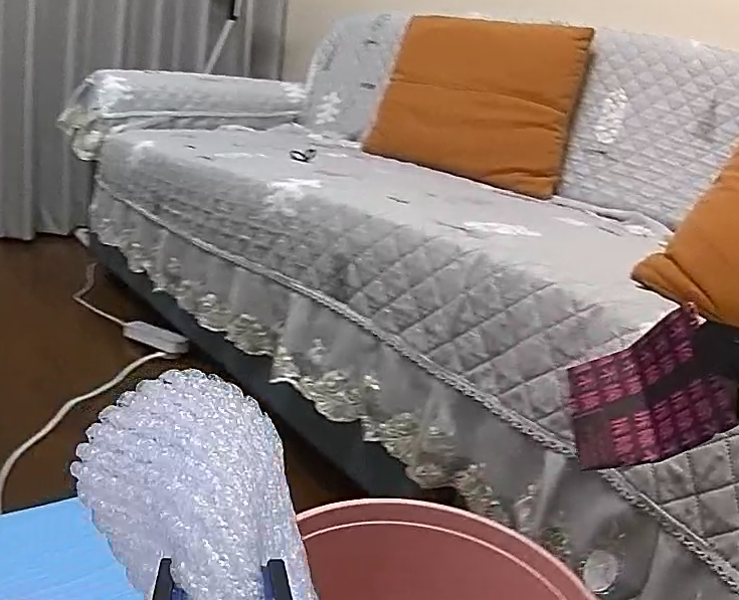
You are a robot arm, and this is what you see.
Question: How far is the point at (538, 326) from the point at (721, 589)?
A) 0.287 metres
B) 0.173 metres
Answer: A

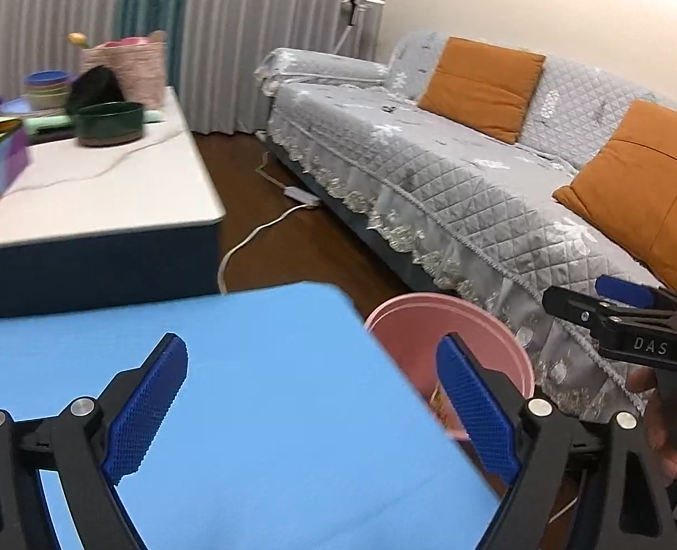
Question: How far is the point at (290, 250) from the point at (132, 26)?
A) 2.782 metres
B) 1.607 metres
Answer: B

